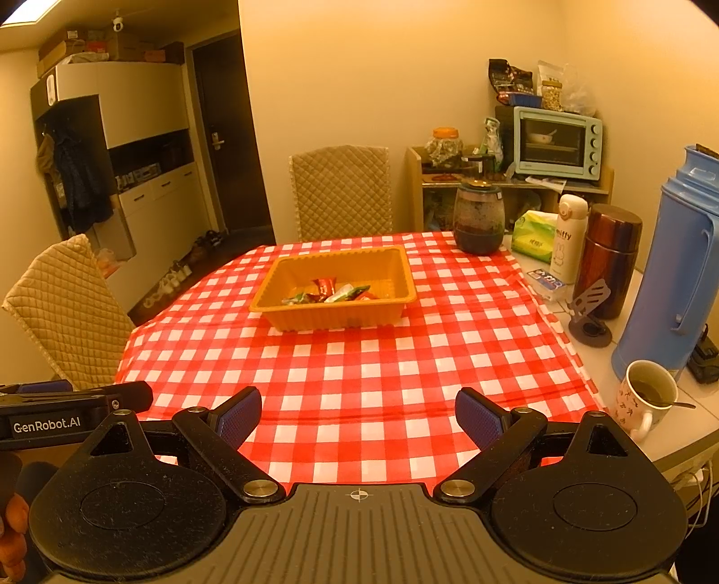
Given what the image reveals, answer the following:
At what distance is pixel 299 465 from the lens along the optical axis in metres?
0.367

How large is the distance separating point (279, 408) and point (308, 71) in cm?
155.7

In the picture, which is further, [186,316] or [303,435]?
[186,316]

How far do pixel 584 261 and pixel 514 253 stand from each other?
0.831 feet

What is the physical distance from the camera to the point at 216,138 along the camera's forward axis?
115.18 inches

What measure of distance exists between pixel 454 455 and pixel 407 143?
1.495 meters

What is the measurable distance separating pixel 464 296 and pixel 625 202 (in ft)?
3.649

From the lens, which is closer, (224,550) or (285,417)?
(224,550)

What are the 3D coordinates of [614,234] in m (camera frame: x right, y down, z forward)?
(0.443, -0.132, 0.446)

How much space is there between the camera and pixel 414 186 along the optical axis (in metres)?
1.384

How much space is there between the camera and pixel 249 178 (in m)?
3.148

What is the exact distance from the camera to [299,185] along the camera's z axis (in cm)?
138.8

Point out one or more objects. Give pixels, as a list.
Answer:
- mug (643, 397)

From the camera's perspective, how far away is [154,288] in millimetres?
2390

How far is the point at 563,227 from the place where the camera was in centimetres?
58.3

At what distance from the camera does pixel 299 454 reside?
0.381 meters

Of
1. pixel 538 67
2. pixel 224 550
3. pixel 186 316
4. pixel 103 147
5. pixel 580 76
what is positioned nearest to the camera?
pixel 224 550

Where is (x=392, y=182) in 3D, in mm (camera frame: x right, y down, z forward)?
(166, -633, 1576)
